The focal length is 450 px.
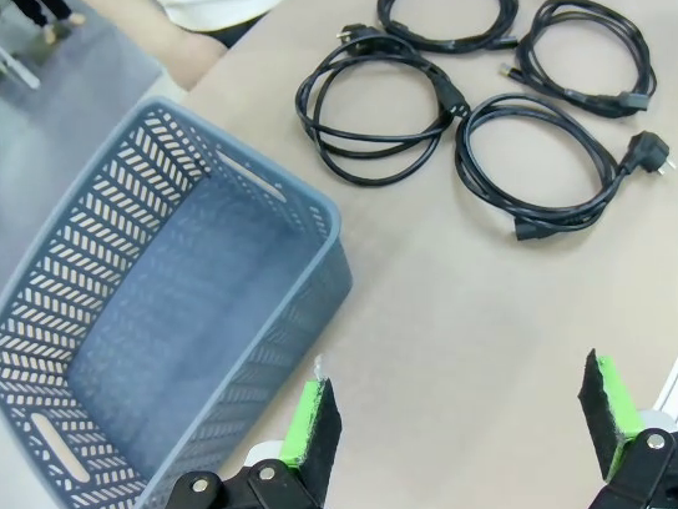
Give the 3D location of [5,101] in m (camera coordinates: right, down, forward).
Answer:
(-2.122, -0.955, 2.195)

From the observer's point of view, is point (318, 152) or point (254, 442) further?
point (318, 152)

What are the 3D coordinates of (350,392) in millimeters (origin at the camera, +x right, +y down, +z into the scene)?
(9, 116, 372)

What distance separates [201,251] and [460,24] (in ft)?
1.267

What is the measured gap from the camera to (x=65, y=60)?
2.154 metres

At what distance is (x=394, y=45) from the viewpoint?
45.4 centimetres

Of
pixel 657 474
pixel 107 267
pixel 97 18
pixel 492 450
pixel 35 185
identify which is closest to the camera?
pixel 657 474

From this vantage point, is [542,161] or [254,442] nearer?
[254,442]

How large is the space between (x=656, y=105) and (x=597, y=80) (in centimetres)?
7.4

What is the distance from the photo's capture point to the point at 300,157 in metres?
0.452

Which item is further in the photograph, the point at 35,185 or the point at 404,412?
the point at 35,185

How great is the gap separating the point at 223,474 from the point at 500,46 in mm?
516

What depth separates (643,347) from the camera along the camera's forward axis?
1.086ft

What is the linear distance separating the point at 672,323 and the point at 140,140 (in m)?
0.509

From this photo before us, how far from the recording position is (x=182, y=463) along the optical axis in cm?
28.3

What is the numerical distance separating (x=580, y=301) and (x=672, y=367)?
0.369 feet

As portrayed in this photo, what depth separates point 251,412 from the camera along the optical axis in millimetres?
347

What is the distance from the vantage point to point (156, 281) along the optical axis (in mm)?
434

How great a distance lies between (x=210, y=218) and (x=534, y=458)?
1.228ft

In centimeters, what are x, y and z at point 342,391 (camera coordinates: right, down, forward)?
(0.2, 11.6, 37.3)

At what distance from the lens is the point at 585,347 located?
0.343 meters

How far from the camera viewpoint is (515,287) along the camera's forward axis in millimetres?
372

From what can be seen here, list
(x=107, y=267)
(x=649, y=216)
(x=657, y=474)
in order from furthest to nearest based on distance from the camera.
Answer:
(x=107, y=267)
(x=649, y=216)
(x=657, y=474)
